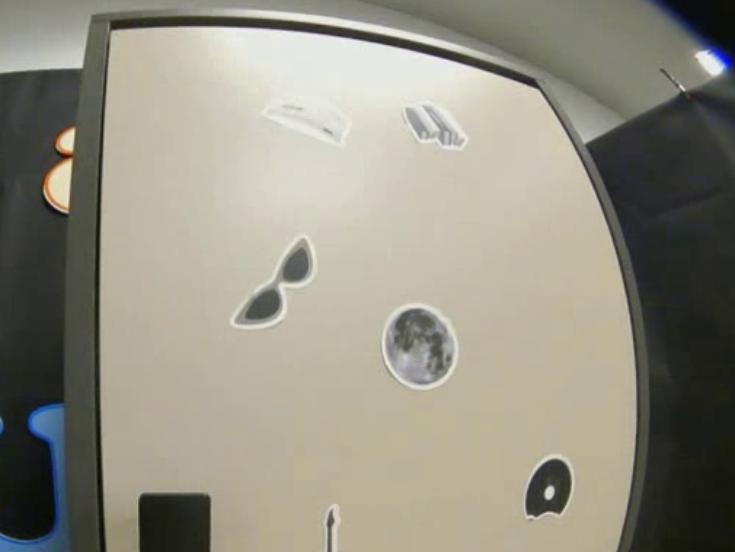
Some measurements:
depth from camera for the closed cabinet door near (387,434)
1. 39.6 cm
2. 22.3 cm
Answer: 2. 22.3 cm
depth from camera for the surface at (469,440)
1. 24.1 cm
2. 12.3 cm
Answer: 1. 24.1 cm
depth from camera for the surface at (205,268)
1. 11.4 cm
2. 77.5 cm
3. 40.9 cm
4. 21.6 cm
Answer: 4. 21.6 cm
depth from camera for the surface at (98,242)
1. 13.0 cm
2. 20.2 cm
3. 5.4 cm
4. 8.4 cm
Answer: 2. 20.2 cm
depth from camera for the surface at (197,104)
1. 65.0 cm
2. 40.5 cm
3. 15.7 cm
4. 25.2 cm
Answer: 4. 25.2 cm
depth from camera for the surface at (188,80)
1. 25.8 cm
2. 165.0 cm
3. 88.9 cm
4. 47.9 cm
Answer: 1. 25.8 cm
